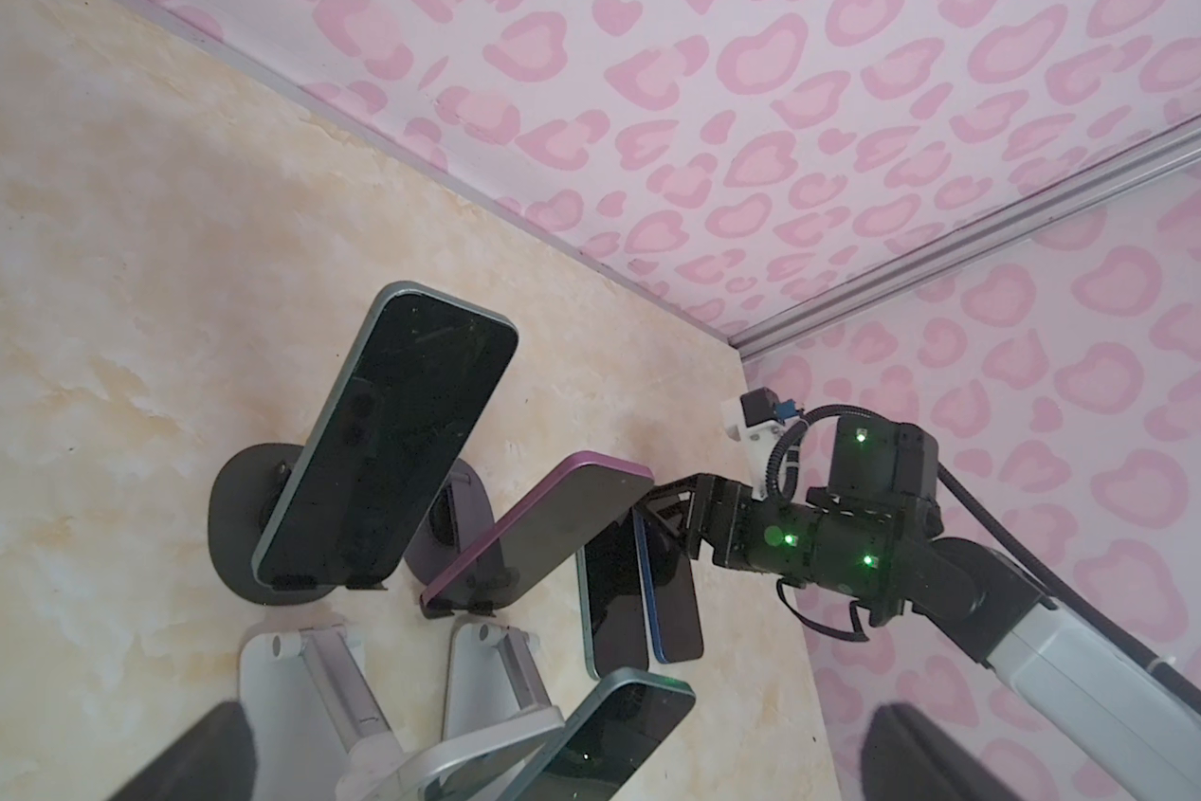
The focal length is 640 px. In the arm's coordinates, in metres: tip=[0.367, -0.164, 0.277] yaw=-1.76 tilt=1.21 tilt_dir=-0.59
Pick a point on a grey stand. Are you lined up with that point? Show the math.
Grey stand: at (497, 686)
Spot straight below the gripper: (51, 793)
Error right in the picture ~ 0.217 m
Error up in the picture ~ 0.057 m
Picture right, in the arm's axes = (cos(yaw), sin(yaw)) = (cos(-1.76), sin(-1.76)) = (-0.188, -0.982)
Picture up, in the arm's axes = (-sin(yaw), cos(yaw)) = (0.982, -0.188)
Move = error right * picture right + error up * picture up = 0.217 * (-0.188, -0.982) + 0.057 * (0.982, -0.188) = (0.015, -0.224) m
Goal = tip + move = (0.367, -0.164) + (0.015, -0.224) = (0.382, -0.388) m
Length of the move = sqrt(0.015**2 + (-0.224)**2) = 0.225 m
Lined up (within 0.02 m)? 0.225 >= 0.02, so no
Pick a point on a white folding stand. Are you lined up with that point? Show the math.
White folding stand: at (307, 698)
Spot straight below the gripper: (51, 793)
Error right in the picture ~ 0.094 m
Error up in the picture ~ 0.039 m
Picture right, in the arm's axes = (cos(yaw), sin(yaw)) = (cos(-1.76), sin(-1.76)) = (-0.188, -0.982)
Picture up, in the arm's axes = (-sin(yaw), cos(yaw)) = (0.982, -0.188)
Move = error right * picture right + error up * picture up = 0.094 * (-0.188, -0.982) + 0.039 * (0.982, -0.188) = (0.021, -0.100) m
Goal = tip + move = (0.367, -0.164) + (0.021, -0.100) = (0.388, -0.264) m
Length of the move = sqrt(0.021**2 + (-0.100)**2) = 0.102 m
Lined up (within 0.02 m)? 0.102 >= 0.02, so no
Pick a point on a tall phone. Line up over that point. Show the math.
Tall phone: at (433, 350)
Spot straight below the gripper: (51, 793)
Error right in the picture ~ 0.047 m
Error up in the picture ~ 0.144 m
Picture right, in the arm's axes = (cos(yaw), sin(yaw)) = (cos(-1.76), sin(-1.76)) = (-0.188, -0.982)
Picture up, in the arm's axes = (-sin(yaw), cos(yaw)) = (0.982, -0.188)
Move = error right * picture right + error up * picture up = 0.047 * (-0.188, -0.982) + 0.144 * (0.982, -0.188) = (0.133, -0.073) m
Goal = tip + move = (0.367, -0.164) + (0.133, -0.073) = (0.500, -0.237) m
Length of the move = sqrt(0.133**2 + (-0.073)**2) = 0.152 m
Lined up before moving (within 0.02 m)? 0.152 >= 0.02, so no
